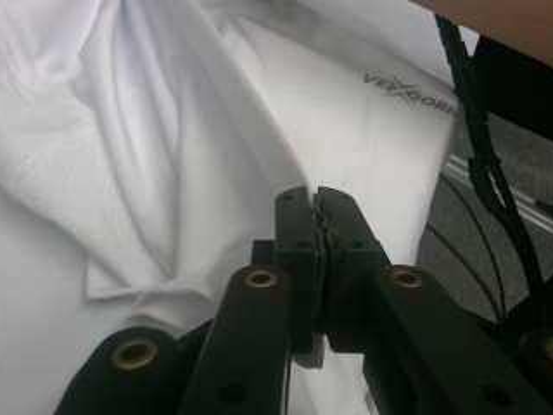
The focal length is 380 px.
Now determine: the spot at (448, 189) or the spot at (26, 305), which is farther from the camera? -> The spot at (448, 189).
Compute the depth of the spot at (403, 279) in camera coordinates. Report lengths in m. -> 0.074 m.
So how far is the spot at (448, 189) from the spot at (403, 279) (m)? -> 1.110 m.
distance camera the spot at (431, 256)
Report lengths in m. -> 0.945 m.
